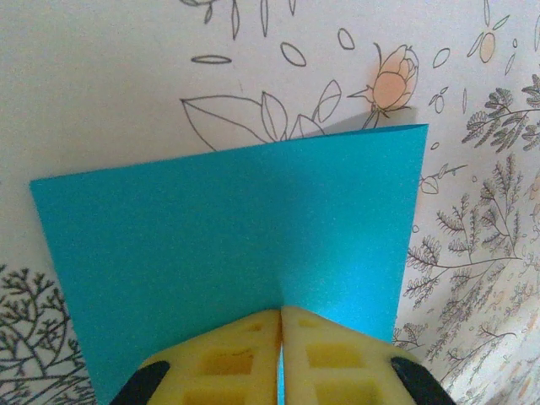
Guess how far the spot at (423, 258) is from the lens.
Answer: 12.8 centimeters
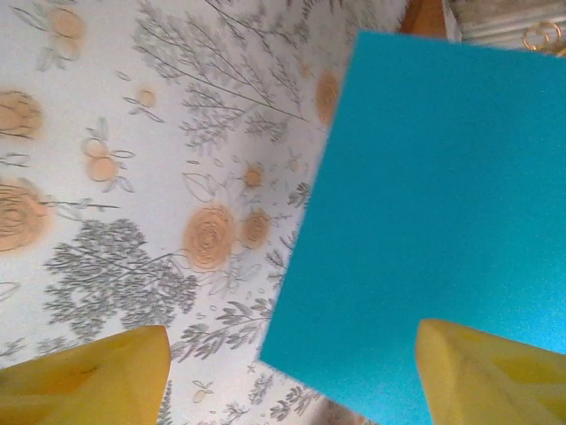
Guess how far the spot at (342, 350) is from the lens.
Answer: 18.3 centimeters
